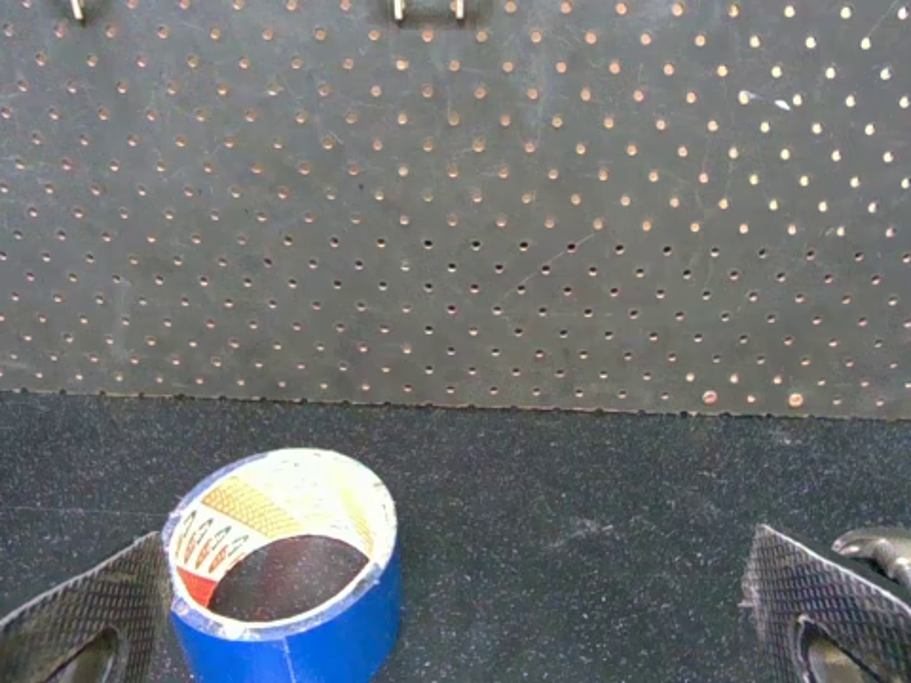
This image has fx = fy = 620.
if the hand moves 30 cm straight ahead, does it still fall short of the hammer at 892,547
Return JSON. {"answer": false}
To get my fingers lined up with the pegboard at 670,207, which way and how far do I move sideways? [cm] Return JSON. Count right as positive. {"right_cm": 10.5}
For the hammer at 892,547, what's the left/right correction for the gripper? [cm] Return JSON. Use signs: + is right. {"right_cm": 18.9}
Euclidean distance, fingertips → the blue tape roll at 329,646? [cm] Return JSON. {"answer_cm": 13.9}
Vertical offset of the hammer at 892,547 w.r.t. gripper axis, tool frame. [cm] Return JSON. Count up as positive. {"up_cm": -13.2}
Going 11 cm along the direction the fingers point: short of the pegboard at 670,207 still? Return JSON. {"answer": true}
